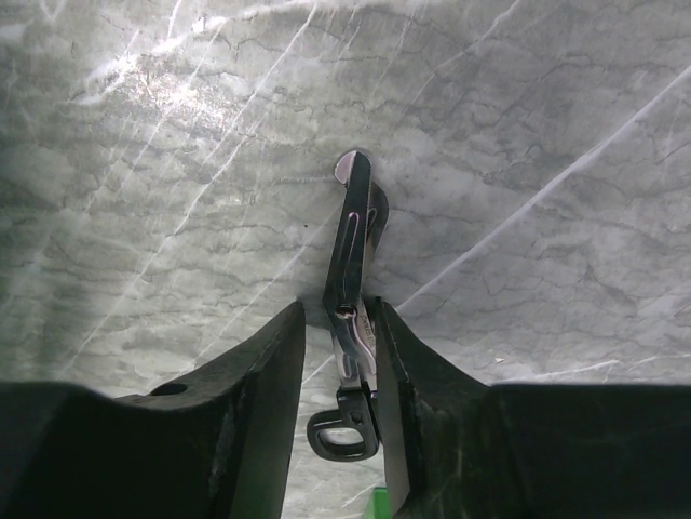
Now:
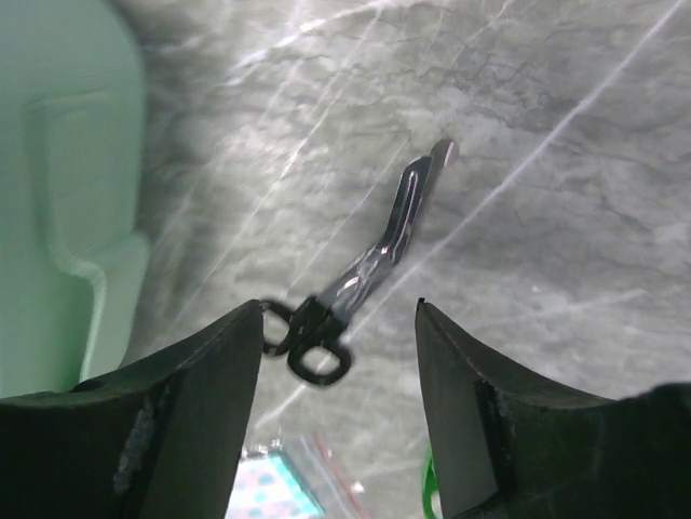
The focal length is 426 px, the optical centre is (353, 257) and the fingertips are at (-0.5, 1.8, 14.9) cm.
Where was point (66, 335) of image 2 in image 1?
out of view
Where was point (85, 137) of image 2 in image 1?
out of view
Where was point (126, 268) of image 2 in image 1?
out of view
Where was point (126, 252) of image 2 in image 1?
out of view
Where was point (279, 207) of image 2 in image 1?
[175, 267]
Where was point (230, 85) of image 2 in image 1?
[84, 105]
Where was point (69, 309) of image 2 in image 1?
out of view
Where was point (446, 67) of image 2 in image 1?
[408, 101]
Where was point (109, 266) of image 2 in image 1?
out of view
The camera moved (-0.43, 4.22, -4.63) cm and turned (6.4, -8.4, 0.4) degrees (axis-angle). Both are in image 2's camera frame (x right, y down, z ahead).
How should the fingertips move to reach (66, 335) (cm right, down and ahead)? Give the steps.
Match in image 1: out of view, so can't triangulate
Depth by eye ~ 15.7 cm
Right of the camera = (x - centre x) * depth / focal length = (66 - 353) * 15.7 / 426 = -10.6 cm
Down from the camera = (y - centre y) * depth / focal length = (335 - 257) * 15.7 / 426 = 2.9 cm
From the fingertips = (right, down, depth) - fingertips = (-10.6, 2.9, 15.7) - (-0.5, 1.8, 14.9) = (-10.1, 1.1, 0.8) cm
Would closing now pinch that exact spot? no
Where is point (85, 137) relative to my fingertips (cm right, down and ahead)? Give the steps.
Match in image 1: out of view, so can't triangulate
Depth by eye ~ 14.2 cm
Right of the camera ~ -9.1 cm
Down from the camera ~ -4.0 cm
From the fingertips = (right, down, depth) - fingertips = (-9.1, -4.0, 14.2) - (-0.5, 1.8, 14.9) = (-8.6, -5.8, -0.7) cm
Would closing now pinch that exact spot? no
